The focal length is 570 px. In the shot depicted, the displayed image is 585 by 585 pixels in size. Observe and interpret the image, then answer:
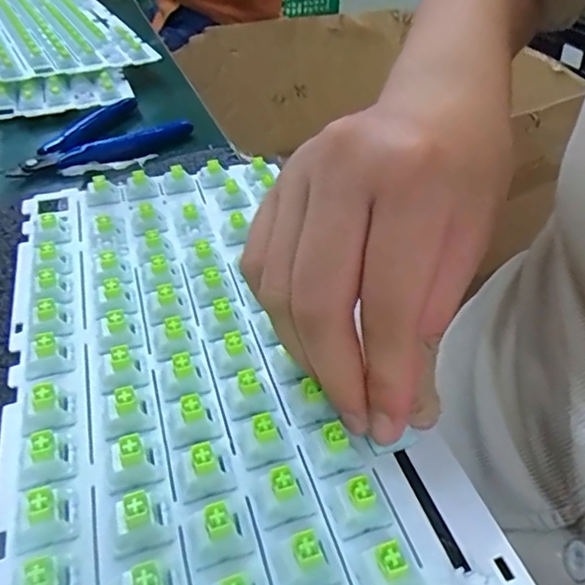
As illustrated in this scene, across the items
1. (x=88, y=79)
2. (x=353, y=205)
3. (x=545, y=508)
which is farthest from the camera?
(x=88, y=79)

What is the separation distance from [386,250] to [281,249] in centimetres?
3.3

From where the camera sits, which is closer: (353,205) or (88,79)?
(353,205)

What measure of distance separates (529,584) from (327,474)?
0.059 meters

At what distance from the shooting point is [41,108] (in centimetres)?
41.9

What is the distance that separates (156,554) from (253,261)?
83 mm

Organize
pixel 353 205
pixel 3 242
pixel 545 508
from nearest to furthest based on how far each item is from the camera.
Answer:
1. pixel 353 205
2. pixel 545 508
3. pixel 3 242

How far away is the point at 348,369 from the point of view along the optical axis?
0.533 ft

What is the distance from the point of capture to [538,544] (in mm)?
225

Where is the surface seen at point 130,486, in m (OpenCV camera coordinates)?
(-0.045, 0.054, 0.166)

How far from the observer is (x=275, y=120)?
1.182 m

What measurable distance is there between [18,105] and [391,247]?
0.372m

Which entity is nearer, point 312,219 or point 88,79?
point 312,219

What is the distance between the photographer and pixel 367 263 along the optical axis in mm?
148

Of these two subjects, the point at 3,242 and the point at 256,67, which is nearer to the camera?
the point at 3,242

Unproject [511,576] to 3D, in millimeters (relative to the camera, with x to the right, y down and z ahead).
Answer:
(57, 73, 150)

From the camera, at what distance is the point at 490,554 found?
154 millimetres

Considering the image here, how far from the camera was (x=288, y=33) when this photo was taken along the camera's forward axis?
3.763 ft

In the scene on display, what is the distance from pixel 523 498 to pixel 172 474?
14.8cm

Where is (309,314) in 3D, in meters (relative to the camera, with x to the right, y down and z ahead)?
(0.005, 0.006, 0.154)

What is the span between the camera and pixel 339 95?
1.256 metres

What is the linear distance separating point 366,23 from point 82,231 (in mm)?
1183

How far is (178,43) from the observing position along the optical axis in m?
1.032
